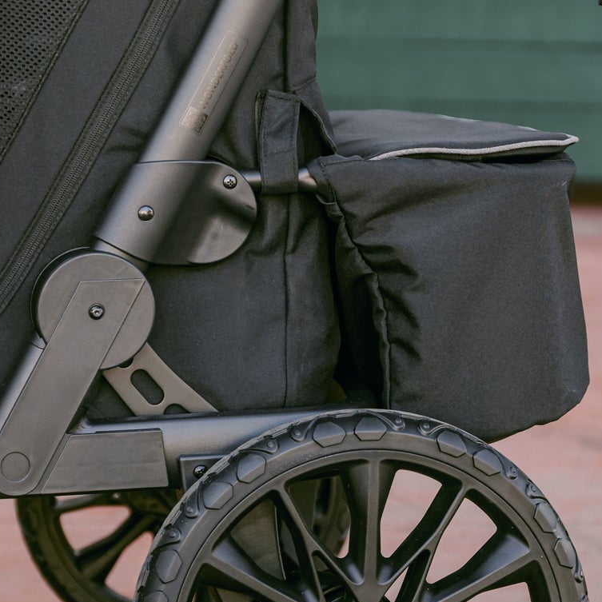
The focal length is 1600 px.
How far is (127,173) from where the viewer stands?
4.33 ft

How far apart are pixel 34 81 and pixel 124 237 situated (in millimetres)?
146

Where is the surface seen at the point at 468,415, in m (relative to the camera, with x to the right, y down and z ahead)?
(0.14, 0.10, 1.36)

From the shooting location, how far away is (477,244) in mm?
1326

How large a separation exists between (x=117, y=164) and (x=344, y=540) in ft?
2.00

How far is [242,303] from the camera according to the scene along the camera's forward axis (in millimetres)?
1346

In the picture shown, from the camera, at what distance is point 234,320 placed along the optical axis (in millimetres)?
1348

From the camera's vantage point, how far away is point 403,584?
4.33 ft

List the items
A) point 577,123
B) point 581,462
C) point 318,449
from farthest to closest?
point 577,123 > point 581,462 > point 318,449

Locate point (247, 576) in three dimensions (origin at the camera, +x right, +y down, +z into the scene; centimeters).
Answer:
(-4, 22, 130)

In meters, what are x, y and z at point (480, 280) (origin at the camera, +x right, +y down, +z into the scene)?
(0.15, -0.02, 1.33)

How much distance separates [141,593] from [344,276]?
1.01ft

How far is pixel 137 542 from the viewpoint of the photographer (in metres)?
2.27

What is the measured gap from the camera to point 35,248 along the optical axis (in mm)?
1317

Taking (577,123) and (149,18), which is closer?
(149,18)

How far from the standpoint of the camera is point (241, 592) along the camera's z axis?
1316 mm

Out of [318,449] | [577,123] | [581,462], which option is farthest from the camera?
[577,123]

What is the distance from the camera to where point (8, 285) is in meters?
1.32

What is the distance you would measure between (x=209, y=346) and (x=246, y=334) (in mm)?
33

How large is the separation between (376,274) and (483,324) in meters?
0.10

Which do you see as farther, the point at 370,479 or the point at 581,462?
the point at 581,462

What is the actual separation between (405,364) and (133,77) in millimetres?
328
